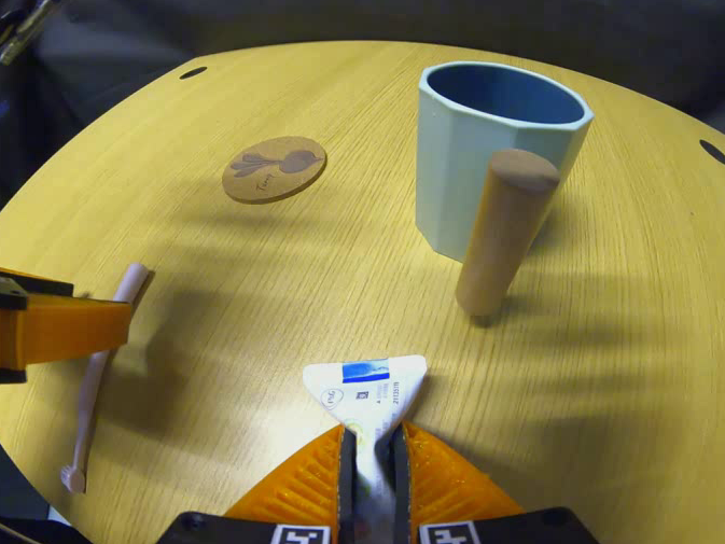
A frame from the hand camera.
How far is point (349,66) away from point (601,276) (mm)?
392 mm
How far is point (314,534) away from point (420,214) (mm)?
169 mm
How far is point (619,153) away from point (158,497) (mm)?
441 mm
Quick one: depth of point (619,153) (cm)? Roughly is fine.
23 cm
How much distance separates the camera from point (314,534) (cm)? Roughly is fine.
6 cm
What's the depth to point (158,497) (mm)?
117 mm
